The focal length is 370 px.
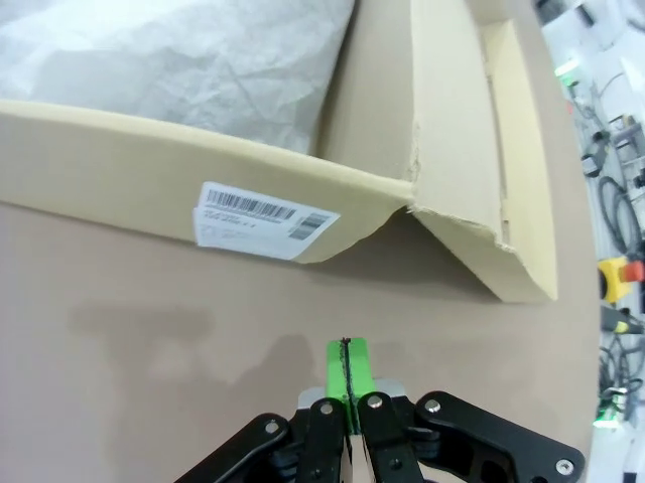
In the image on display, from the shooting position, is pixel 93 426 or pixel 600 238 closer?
pixel 93 426

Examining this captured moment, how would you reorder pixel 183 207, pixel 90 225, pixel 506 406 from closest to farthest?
pixel 183 207
pixel 90 225
pixel 506 406

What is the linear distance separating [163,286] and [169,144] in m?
0.117

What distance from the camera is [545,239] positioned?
0.883 feet

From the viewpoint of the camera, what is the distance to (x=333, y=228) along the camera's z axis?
0.141 m

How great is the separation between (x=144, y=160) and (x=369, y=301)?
0.554 feet

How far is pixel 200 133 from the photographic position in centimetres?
9.5

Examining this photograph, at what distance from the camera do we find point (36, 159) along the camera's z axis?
105 millimetres

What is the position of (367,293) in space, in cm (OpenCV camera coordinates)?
(2.8, 3.0, 23.6)

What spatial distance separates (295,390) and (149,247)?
0.119 m

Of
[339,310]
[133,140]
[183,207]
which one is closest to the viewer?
[133,140]

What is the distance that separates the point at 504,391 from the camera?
0.263 meters

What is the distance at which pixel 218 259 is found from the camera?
0.675ft

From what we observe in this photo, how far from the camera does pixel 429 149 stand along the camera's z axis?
0.423 ft

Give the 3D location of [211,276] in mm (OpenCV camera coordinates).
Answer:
(-65, 16, 202)

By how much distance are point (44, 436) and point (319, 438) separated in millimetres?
175

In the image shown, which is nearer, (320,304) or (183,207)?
(183,207)

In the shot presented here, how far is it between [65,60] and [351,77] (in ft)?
0.549

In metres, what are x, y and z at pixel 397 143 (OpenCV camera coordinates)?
(0.028, -0.040, 0.134)

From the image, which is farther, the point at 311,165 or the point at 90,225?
the point at 90,225

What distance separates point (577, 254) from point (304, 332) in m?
0.327

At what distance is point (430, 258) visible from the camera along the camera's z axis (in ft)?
0.857

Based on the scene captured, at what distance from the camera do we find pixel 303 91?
192 mm
